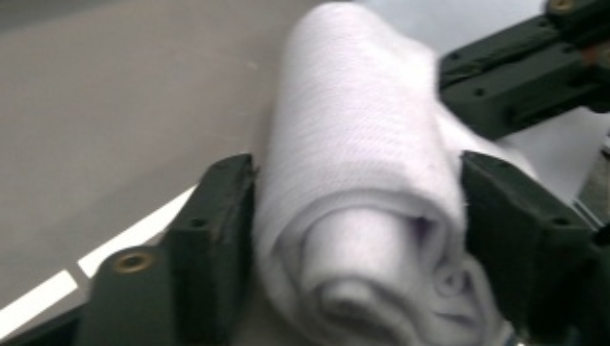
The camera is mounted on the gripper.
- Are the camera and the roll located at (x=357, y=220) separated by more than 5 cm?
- Yep
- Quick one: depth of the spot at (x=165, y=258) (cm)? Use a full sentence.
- The estimated depth of the spot at (x=165, y=258) from the camera is 6.7 cm.
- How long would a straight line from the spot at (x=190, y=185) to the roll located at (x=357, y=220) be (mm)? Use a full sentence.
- The direct distance between the spot at (x=190, y=185) and the roll located at (x=357, y=220) works out to 55 mm.
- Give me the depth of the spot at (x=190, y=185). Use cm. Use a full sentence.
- In this image, the depth of the spot at (x=190, y=185) is roughly 11.4 cm.
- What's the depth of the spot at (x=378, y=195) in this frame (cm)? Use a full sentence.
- The spot at (x=378, y=195) has a depth from the camera of 7.8 cm.
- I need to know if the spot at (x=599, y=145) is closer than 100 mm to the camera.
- Nope
